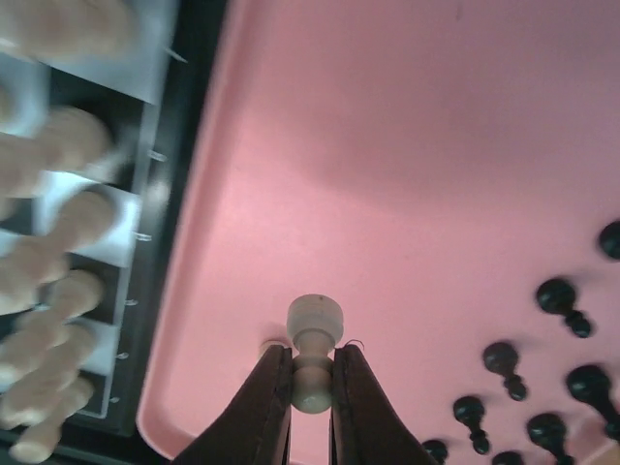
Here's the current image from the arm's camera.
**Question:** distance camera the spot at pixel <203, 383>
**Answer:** 7.5 inches

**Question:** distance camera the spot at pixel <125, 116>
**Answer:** 4.5 inches

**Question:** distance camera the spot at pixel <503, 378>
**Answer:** 7.1 inches

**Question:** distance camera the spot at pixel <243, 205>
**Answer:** 5.6 inches

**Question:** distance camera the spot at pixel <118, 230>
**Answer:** 5.3 inches

